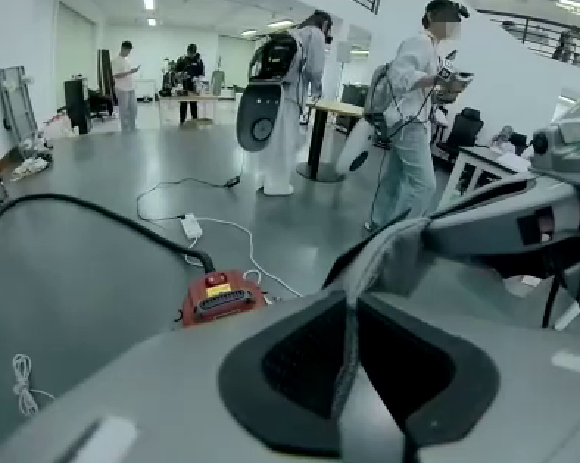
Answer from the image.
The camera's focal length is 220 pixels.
**Estimate depth: the spot at (261, 185).**
6.5 ft.

**hey which is further back, the spot at (174, 224) or the spot at (460, 46)**
The spot at (460, 46).

**What's the camera's distance to the spot at (371, 27)?**
11.1 ft.

**Can you tell if the spot at (292, 284) is closer to the camera than the spot at (546, 190)? (yes/no)**
No.

**How far off is the spot at (418, 77) from whoever took this picture?**
2.6 ft.

**The spot at (418, 77) is how far from the spot at (460, 46)?**
11.1 ft.

